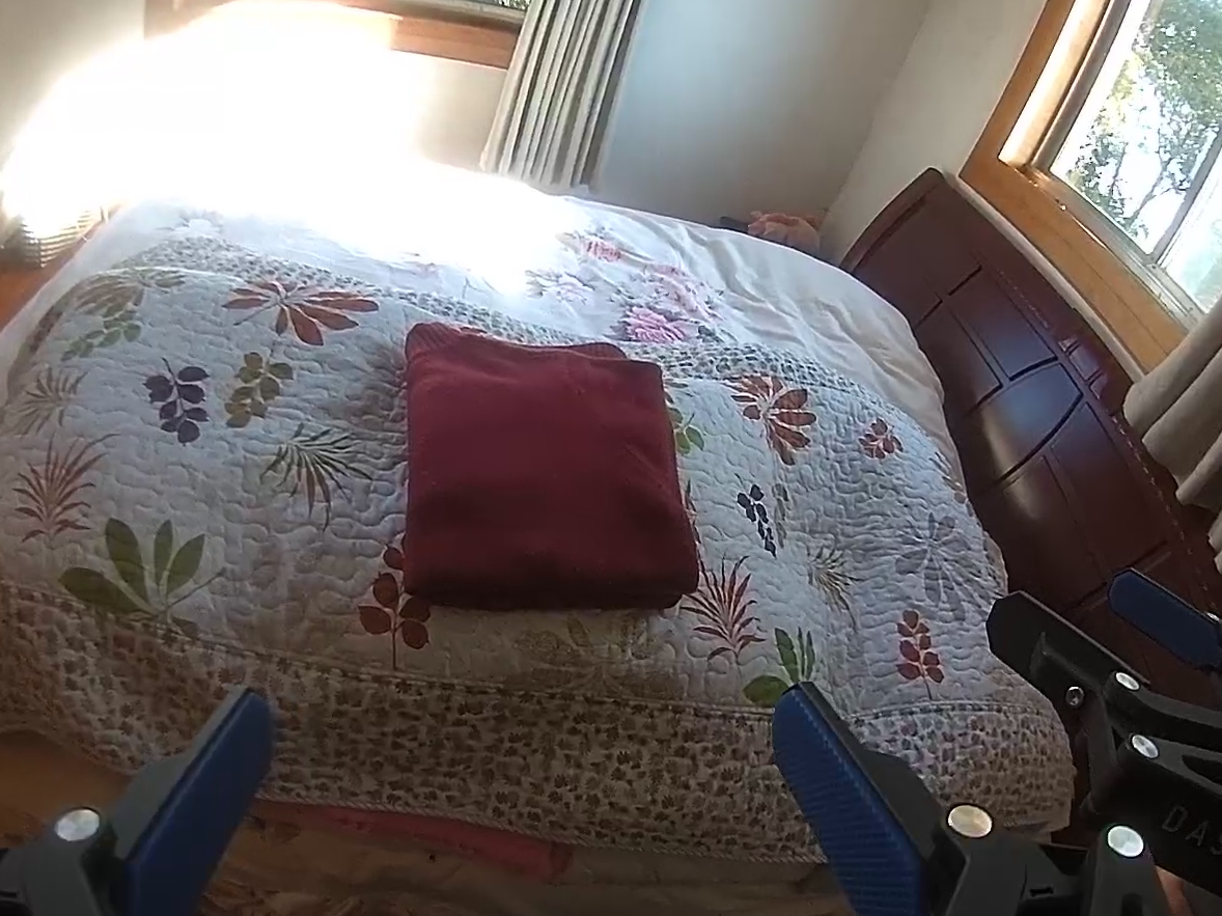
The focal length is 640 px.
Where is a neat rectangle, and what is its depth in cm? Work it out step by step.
Pixel: (544, 476)
Edge pixels: (408, 466), (676, 468)
Apparent span = √((676 - 408)² + (468 - 466)²) = 268 px
Physical span ≈ 23.2 cm
Depth = focal length × physical span / apparent span = 640 × 23.2 / 268 = 55.4 cm
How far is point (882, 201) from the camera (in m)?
1.813
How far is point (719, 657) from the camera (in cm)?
54.1
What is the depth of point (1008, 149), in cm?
119.2
